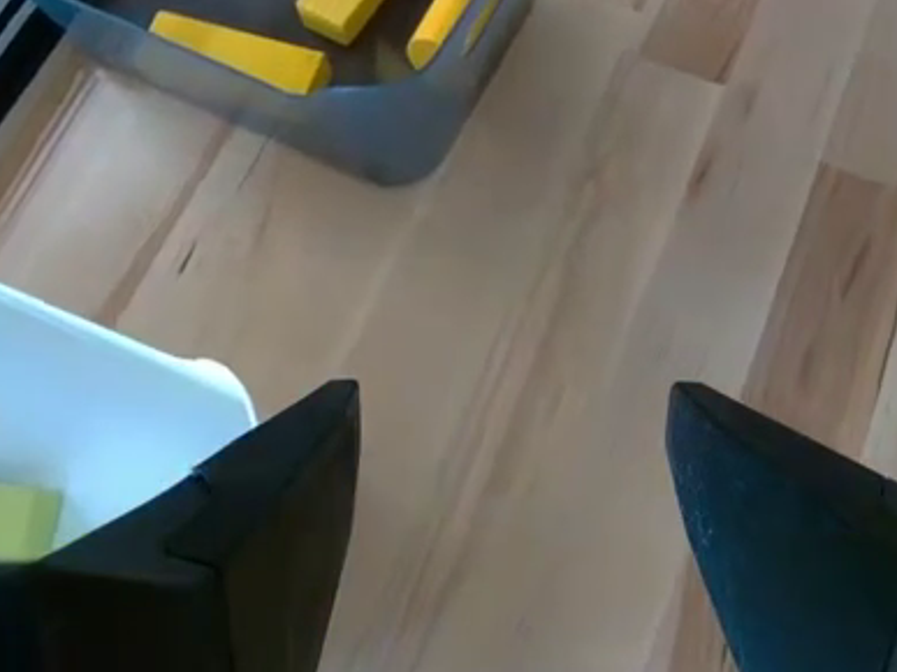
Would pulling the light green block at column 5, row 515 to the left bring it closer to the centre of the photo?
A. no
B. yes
A
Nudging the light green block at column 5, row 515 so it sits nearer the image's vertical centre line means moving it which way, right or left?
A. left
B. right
B
